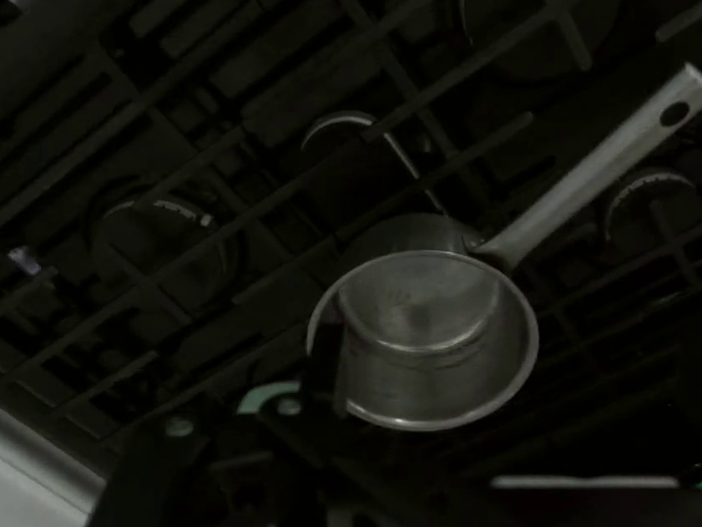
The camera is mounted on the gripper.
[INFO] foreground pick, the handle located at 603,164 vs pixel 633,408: handle located at 603,164
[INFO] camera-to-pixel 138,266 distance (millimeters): 491
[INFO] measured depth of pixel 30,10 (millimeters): 389
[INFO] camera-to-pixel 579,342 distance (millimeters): 503
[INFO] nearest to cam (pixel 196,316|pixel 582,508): pixel 582,508
